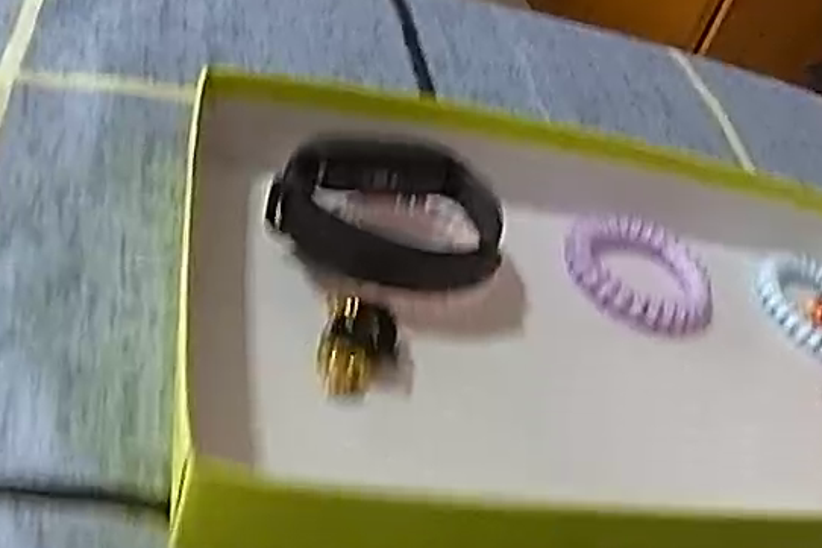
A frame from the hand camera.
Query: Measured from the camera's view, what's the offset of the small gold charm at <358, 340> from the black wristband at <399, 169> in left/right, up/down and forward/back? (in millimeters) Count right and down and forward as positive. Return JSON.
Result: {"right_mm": -12, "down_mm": 52, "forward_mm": -37}
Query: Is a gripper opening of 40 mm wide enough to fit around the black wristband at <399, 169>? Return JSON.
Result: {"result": false}
